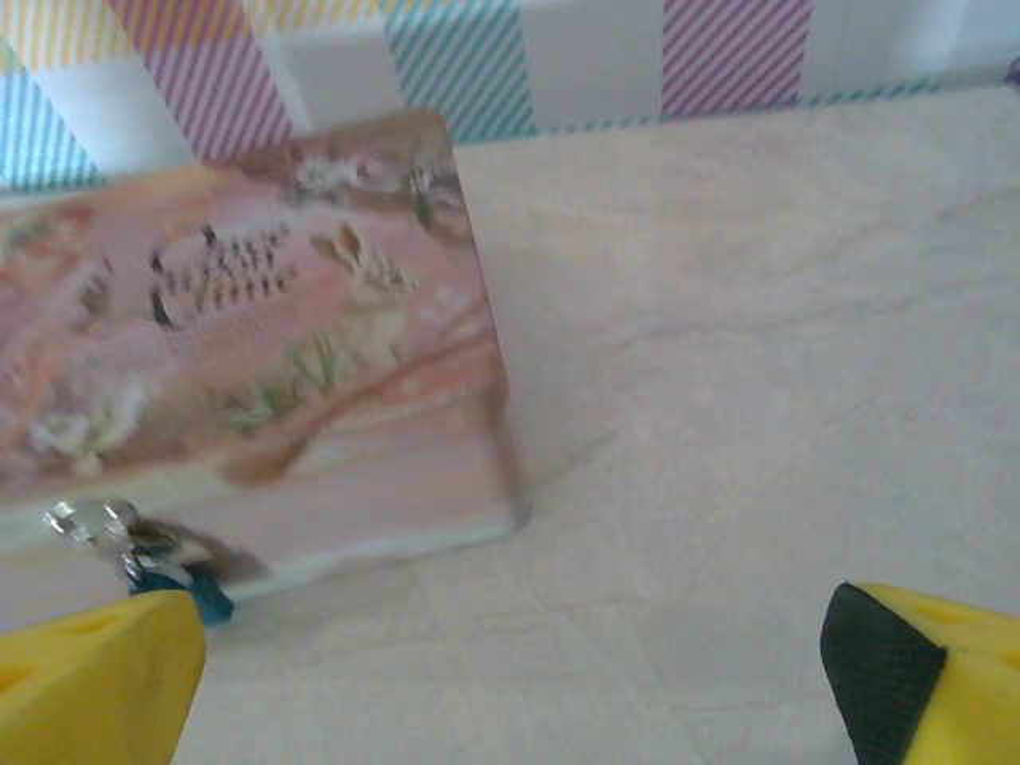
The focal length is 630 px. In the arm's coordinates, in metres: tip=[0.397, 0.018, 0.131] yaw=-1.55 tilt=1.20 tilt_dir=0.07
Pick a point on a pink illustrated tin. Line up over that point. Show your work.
Pink illustrated tin: at (249, 349)
Going straight down, the gripper lands: below the image
Error right in the image ~ -0.087 m
Error up in the image ~ 0.104 m
Image right, in the arm's axes = (cos(yaw), sin(yaw)) = (cos(-1.55), sin(-1.55)) = (0.021, -1.000)
Image up, in the arm's axes = (-sin(yaw), cos(yaw)) = (1.000, 0.021)
Move = error right * image right + error up * image up = -0.087 * (0.021, -1.000) + 0.104 * (1.000, 0.021) = (0.102, 0.089) m
Goal = tip + move = (0.397, 0.018) + (0.102, 0.089) = (0.499, 0.107) m
Distance to move = sqrt(0.102**2 + 0.089**2) = 0.135 m
Already lined up (within 0.02 m)? 0.135 >= 0.02, so no
